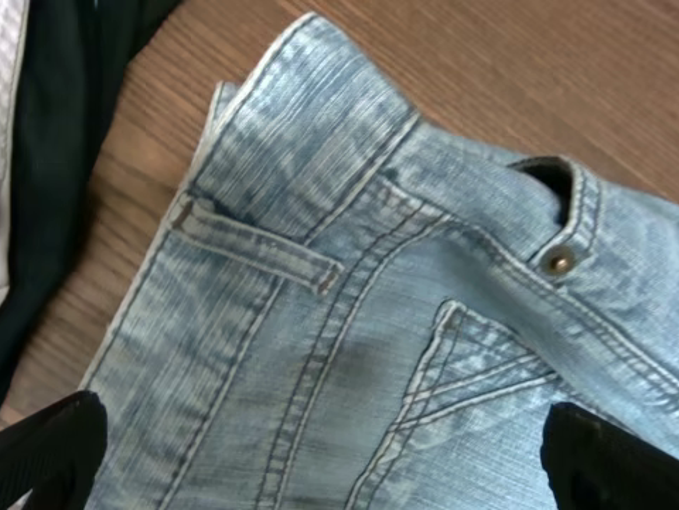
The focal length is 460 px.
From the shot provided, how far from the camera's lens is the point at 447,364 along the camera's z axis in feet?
0.67

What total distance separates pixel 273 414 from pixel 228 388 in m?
0.02

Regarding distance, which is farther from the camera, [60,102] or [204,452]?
[204,452]

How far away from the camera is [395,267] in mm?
185

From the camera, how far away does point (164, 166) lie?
7.94 inches

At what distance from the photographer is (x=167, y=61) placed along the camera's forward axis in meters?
0.21

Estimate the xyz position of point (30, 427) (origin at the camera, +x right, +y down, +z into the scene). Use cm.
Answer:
(-5.1, 2.8, 7.4)

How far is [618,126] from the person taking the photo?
0.780 feet

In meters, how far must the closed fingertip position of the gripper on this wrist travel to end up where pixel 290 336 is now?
0.10

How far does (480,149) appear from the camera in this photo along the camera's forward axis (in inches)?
8.79

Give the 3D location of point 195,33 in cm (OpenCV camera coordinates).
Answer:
(-6.6, -10.2, 20.9)

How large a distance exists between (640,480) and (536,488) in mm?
167

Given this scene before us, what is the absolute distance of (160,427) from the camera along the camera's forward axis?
182 millimetres

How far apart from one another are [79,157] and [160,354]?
0.265ft

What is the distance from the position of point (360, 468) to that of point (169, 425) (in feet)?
0.28

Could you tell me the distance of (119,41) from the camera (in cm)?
18.8

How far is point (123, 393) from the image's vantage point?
0.18 meters

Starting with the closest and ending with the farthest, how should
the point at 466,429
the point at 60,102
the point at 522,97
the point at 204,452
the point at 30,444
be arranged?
the point at 30,444 → the point at 60,102 → the point at 204,452 → the point at 466,429 → the point at 522,97

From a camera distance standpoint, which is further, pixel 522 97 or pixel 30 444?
pixel 522 97

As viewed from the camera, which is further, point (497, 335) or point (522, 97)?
point (522, 97)

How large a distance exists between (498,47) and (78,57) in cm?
19.1

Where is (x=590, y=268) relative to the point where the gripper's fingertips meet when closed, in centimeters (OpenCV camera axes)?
(8.7, -3.0, 6.0)

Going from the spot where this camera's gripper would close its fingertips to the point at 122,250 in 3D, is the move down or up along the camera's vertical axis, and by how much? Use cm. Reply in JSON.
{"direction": "up", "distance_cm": 3.6}

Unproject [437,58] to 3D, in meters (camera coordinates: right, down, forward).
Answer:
(0.048, -0.096, 0.226)

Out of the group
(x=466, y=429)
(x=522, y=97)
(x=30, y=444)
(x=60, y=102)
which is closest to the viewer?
(x=30, y=444)

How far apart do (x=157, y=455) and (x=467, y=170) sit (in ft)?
0.53

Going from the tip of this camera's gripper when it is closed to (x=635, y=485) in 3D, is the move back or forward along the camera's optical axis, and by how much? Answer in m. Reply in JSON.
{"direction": "back", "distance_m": 0.026}
